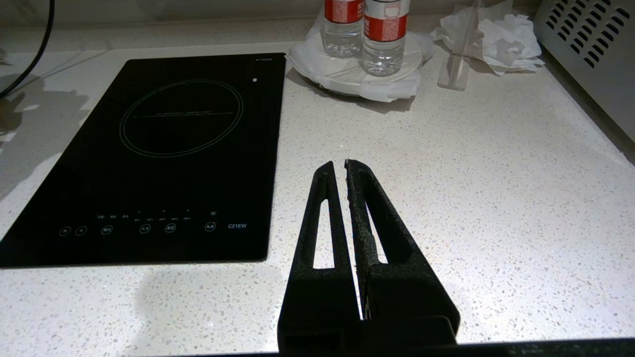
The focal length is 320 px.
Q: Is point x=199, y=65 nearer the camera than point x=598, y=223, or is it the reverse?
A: point x=598, y=223
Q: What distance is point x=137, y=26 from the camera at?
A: ~633 millimetres
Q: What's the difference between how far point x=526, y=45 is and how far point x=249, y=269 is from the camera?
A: ~212 millimetres
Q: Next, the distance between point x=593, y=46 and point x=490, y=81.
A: ~136 millimetres
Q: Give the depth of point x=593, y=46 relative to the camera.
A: ~466 millimetres
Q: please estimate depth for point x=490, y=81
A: ~536 millimetres
